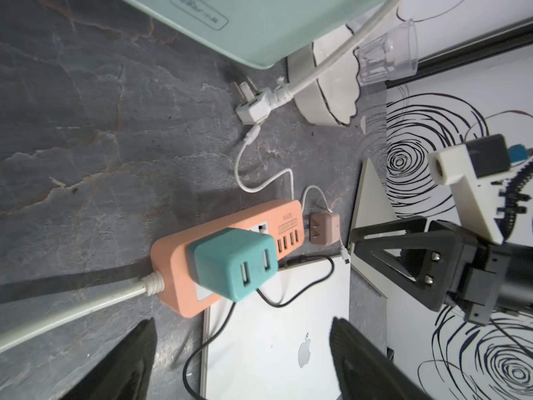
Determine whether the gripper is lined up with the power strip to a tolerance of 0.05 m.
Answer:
yep
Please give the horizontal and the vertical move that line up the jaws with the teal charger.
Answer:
0.005 m to the left, then 0.009 m up
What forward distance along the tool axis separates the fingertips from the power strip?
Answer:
0.123 m
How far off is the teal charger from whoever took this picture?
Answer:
0.119 m
